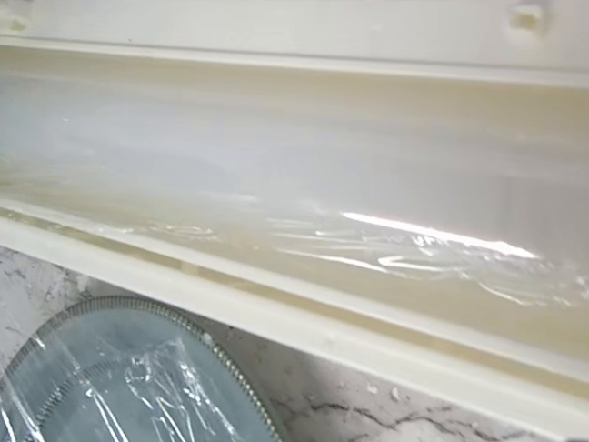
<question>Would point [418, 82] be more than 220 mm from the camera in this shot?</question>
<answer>no</answer>
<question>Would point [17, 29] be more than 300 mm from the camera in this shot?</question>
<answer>no</answer>
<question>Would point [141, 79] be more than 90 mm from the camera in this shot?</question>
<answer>yes</answer>
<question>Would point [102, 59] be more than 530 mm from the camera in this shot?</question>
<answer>no</answer>
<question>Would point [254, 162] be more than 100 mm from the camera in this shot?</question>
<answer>yes</answer>
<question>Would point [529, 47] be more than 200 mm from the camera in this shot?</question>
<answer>no</answer>
